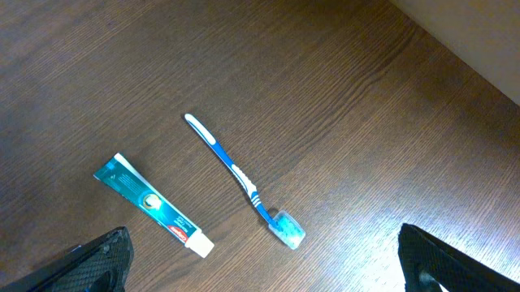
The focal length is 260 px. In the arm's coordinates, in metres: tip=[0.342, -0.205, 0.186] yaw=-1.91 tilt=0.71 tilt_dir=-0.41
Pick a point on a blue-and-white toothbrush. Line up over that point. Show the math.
Blue-and-white toothbrush: pixel (284, 226)
Spot straight below the gripper: (247, 227)
Offset right in the picture ~ 0.039 m
Offset up in the picture ~ 0.001 m
Picture right, in the arm's axes = (cos(yaw), sin(yaw)) = (cos(-1.91), sin(-1.91)) = (-0.333, -0.943)
Picture up, in the arm's axes = (-sin(yaw), cos(yaw)) = (0.943, -0.333)
Move = offset right * picture right + offset up * picture up = 0.039 * (-0.333, -0.943) + 0.001 * (0.943, -0.333) = (-0.012, -0.037) m
Target = tip + move = (0.342, -0.205) + (-0.012, -0.037) = (0.330, -0.242) m
Distance to move = sqrt((-0.012)**2 + (-0.037)**2) = 0.039 m
Lined up before moving (within 0.02 m)? 0.039 >= 0.02, so no
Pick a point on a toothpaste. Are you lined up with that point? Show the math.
Toothpaste: pixel (118, 173)
Spot straight below the gripper: (247, 227)
Offset right in the picture ~ -0.139 m
Offset up in the picture ~ 0.053 m
Picture right, in the arm's axes = (cos(yaw), sin(yaw)) = (cos(-1.91), sin(-1.91)) = (-0.333, -0.943)
Picture up, in the arm's axes = (-sin(yaw), cos(yaw)) = (0.943, -0.333)
Move = offset right * picture right + offset up * picture up = -0.139 * (-0.333, -0.943) + 0.053 * (0.943, -0.333) = (0.096, 0.113) m
Target = tip + move = (0.342, -0.205) + (0.096, 0.113) = (0.438, -0.092) m
Distance to move = sqrt(0.096**2 + 0.113**2) = 0.148 m
Lined up (within 0.02 m)? 0.148 >= 0.02, so no
